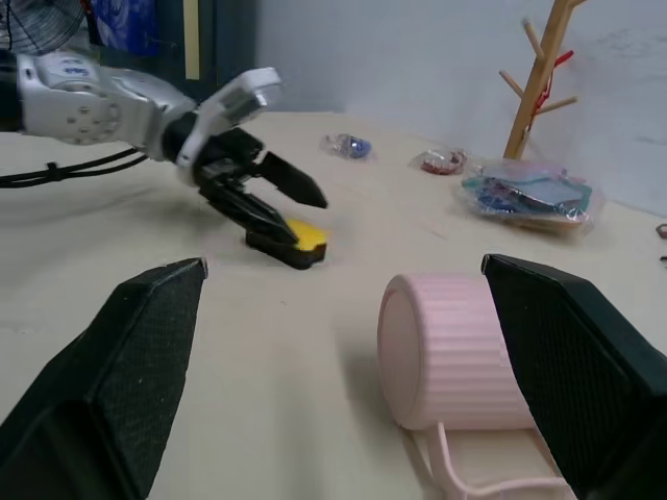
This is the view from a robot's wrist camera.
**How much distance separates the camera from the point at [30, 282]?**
It's roughly 26.8 cm from the lens.

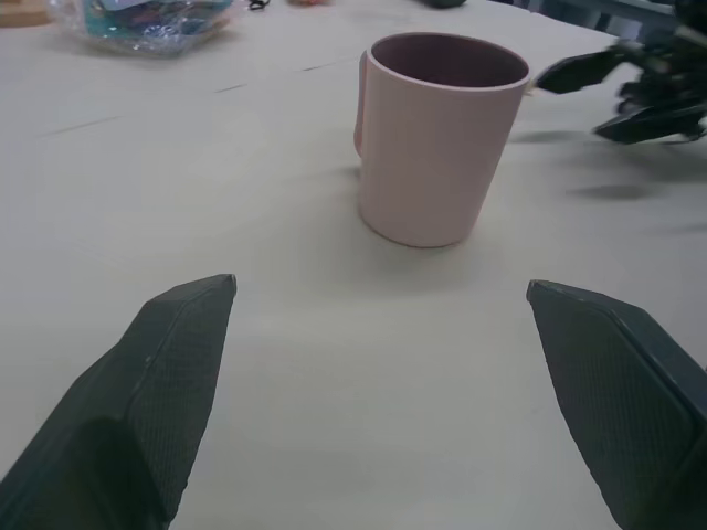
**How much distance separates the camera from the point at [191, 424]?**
It's roughly 7.3 cm from the lens.

